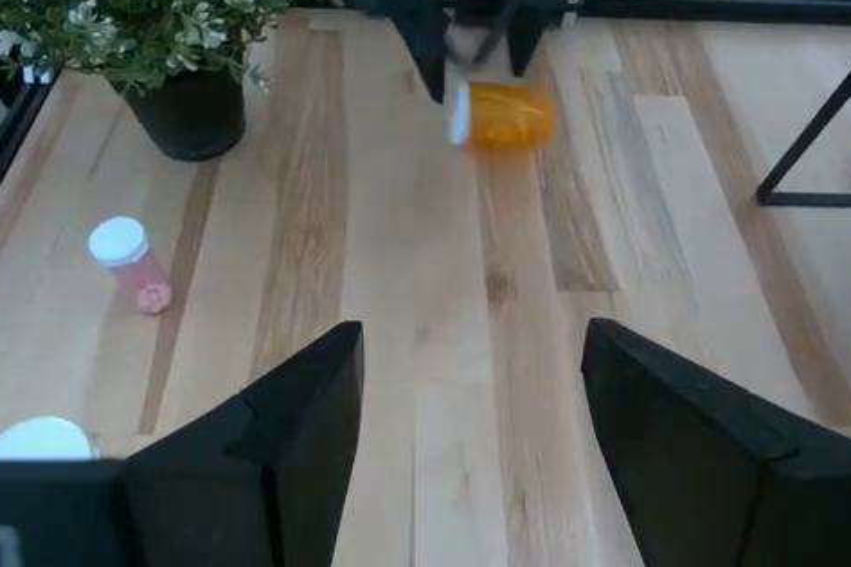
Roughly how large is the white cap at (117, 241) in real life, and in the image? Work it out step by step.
True size ≈ 2.7 cm
Edges: (92, 255), (143, 229)
Size in pixels = √((143 - 92)² + (255 - 229)²) = 57 px
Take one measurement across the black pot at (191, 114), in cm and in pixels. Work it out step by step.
True size ≈ 6.3 cm
Edges: (144, 128), (241, 106)
Size in pixels = √((241 - 144)² + (128 - 106)²) = 99 px
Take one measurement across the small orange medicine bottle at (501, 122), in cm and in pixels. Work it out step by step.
True size ≈ 4.5 cm
Edges: (501, 85), (501, 148)
Size in pixels = 148 - 85 = 63 px
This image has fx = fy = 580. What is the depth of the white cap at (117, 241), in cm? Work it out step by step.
Depth = focal length × true size / size in pixels = 580 × 2.7 / 57 = 27.5 cm
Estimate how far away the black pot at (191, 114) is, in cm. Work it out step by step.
Depth = focal length × true size / size in pixels = 580 × 6.3 / 99 = 36.9 cm
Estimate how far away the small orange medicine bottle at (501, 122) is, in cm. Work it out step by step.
Depth = focal length × true size / size in pixels = 580 × 4.5 / 63 = 41.4 cm
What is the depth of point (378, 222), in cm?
38.2
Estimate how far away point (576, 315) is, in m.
0.348
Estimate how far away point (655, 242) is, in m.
0.383
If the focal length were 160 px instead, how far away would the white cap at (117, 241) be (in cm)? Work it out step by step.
Depth = focal length × true size / size in pixels = 160 × 2.7 / 57 = 7.6 cm
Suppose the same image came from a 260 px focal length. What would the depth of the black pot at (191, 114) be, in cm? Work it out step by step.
Depth = focal length × true size / size in pixels = 260 × 6.3 / 99 = 16.5 cm
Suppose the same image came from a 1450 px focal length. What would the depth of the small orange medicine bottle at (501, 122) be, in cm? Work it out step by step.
Depth = focal length × true size / size in pixels = 1450 × 4.5 / 63 = 103.6 cm
